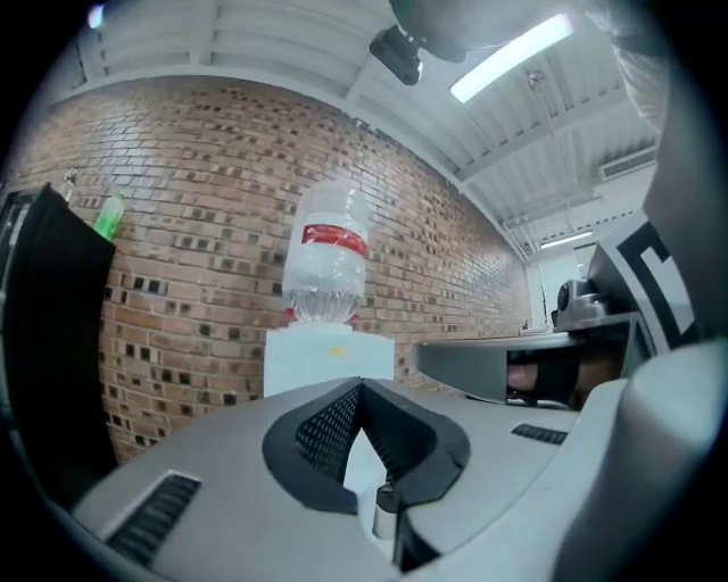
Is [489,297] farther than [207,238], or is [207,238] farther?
[489,297]

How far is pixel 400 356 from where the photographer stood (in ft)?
2.877

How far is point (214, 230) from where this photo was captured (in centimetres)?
51.6

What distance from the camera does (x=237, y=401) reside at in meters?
0.463

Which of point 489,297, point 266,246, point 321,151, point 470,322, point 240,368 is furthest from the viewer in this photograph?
point 489,297

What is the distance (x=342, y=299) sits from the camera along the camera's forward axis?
0.438m

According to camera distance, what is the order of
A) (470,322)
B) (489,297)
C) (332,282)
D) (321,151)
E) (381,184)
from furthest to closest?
(489,297) > (470,322) > (381,184) > (321,151) > (332,282)

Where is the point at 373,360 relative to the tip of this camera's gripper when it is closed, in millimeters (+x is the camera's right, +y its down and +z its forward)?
(12, 116, 271)

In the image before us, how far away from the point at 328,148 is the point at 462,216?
1.472 m

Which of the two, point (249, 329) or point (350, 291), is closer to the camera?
point (350, 291)

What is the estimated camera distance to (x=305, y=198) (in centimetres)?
47.9

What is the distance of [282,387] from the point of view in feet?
0.889

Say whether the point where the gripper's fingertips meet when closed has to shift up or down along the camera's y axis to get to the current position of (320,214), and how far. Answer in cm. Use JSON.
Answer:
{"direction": "up", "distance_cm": 25.6}

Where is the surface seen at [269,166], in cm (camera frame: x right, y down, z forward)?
(-45.9, -58.3, 65.8)

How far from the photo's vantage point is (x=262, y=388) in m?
0.522

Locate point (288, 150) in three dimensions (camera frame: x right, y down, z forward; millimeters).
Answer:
(-404, -728, 720)

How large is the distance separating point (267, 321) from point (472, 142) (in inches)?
103.68

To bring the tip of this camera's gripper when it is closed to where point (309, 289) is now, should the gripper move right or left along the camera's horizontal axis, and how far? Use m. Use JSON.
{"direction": "left", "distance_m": 0.141}

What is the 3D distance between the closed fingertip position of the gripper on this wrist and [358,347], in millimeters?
269

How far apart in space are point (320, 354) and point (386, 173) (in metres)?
1.229

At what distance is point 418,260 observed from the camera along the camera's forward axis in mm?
1072

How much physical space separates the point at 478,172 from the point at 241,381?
288.3 centimetres

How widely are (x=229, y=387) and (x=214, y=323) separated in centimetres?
23.1

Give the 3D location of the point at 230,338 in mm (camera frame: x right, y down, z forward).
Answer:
(-472, 176, 501)

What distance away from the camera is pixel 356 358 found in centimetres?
35.8

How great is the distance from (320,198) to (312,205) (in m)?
0.031

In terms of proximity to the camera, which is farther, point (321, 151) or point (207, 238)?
point (321, 151)
